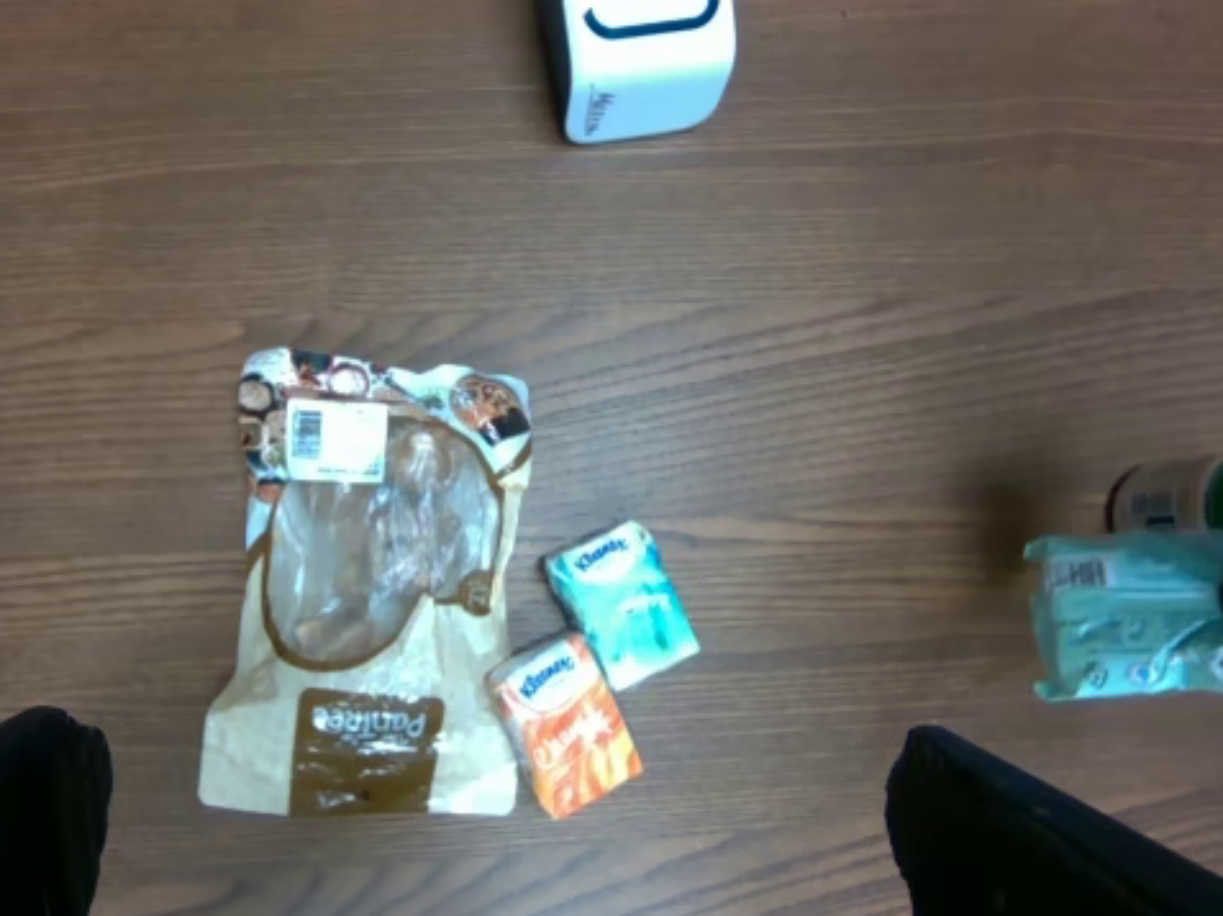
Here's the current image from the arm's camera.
How wide is the brown snack bag, so I know how far to open the claw? Roughly is fine. Say it as you would aloud.
Thirteen centimetres

How wide is the white barcode sticker @ [334, 427], so I know how far to open the claw? Roughly is fine. Say it as you would aloud.
Five centimetres

How wide is the teal tissue pack @ [608, 578], so I know how far to open the claw? Roughly is fine. Say it as you would aloud.
Five centimetres

Could you tell me how long the brown snack bag is in the real world? Roughly is fine. Say it as you would aloud.
Twenty-two centimetres

How far is the brown snack bag @ [352, 719] to the teal tissue pack @ [608, 578]? Roughly is fine. Say it as you would aloud.
Fourteen centimetres

What depth does the camera see the brown snack bag at? Roughly is fine. Say it as you would aloud.
Forty centimetres

